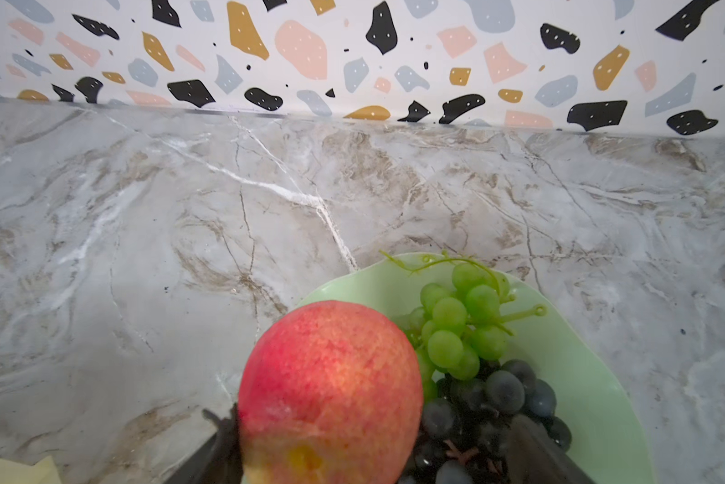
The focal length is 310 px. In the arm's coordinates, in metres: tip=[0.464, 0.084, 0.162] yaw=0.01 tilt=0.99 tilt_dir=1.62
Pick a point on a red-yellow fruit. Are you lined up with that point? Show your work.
Red-yellow fruit: at (330, 409)
Where the gripper would land if lowered vertically: (379, 433)
Gap right in the image ≈ -0.012 m
Gap up in the image ≈ 0.004 m
Image right, in the arm's axes = (cos(yaw), sin(yaw)) = (cos(0.01), sin(0.01)) = (1.000, 0.010)
Image up, in the arm's axes = (-sin(yaw), cos(yaw)) = (-0.010, 1.000)
Move = gap right · image right + gap up · image up = -0.012 · (1.000, 0.010) + 0.004 · (-0.010, 1.000) = (-0.012, 0.004) m
Target = tip + move = (0.464, 0.084) + (-0.012, 0.004) = (0.452, 0.088) m
Length of the move = √((-0.012)² + 0.004²) = 0.013 m
Lined up (within 0.02 m)? 0.013 < 0.02, so yes
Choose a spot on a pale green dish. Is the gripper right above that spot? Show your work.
Pale green dish: at (586, 366)
Where the gripper would land if lowered vertically: (379, 433)
Gap right in the image ≈ 0.115 m
Gap up in the image ≈ 0.036 m
Image right, in the arm's axes = (cos(yaw), sin(yaw)) = (cos(0.01), sin(0.01)) = (1.000, 0.010)
Image up, in the arm's axes = (-sin(yaw), cos(yaw)) = (-0.010, 1.000)
Move = gap right · image right + gap up · image up = 0.115 · (1.000, 0.010) + 0.036 · (-0.010, 1.000) = (0.115, 0.037) m
Target = tip + move = (0.464, 0.084) + (0.115, 0.037) = (0.579, 0.121) m
Length of the move = √(0.115² + 0.037²) = 0.121 m
Lined up (within 0.02 m)? 0.121 ≥ 0.02, so no
